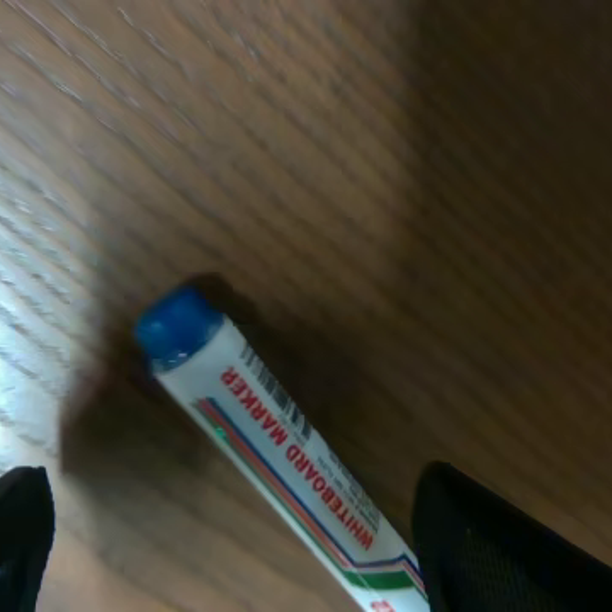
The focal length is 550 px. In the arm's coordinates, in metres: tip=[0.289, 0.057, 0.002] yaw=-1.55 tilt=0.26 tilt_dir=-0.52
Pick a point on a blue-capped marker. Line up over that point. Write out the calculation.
Blue-capped marker: at (211, 373)
Spot straight below the gripper: (216, 463)
Gap right in the picture ≈ -0.003 m
Gap up in the picture ≈ 0.024 m
Picture right, in the arm's axes = (cos(yaw), sin(yaw)) = (cos(-1.55), sin(-1.55)) = (0.021, -1.000)
Picture up, in the arm's axes = (-sin(yaw), cos(yaw)) = (1.000, 0.021)
Move = gap right · picture right + gap up · picture up = -0.003 · (0.021, -1.000) + 0.024 · (1.000, 0.021) = (0.024, 0.004) m
New position = tip + move = (0.289, 0.057) + (0.024, 0.004) = (0.313, 0.061) m
Length of the move = √(0.024² + 0.004²) = 0.024 m
Lined up before moving (within 0.02 m)? 0.024 ≥ 0.02, so no
